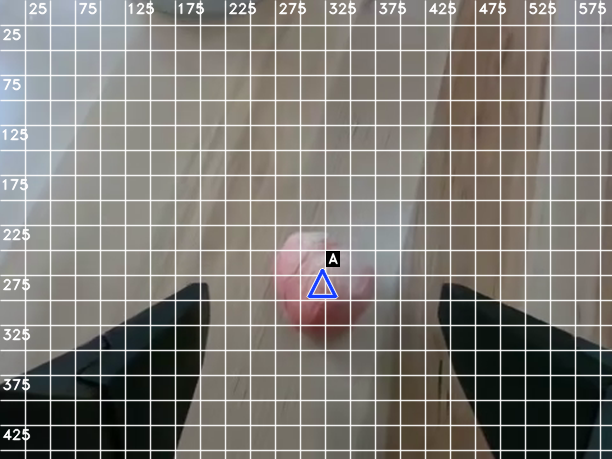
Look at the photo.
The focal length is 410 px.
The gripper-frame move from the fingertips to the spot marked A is 0.003 meters left, 0.002 meters up and 0.008 meters forward.
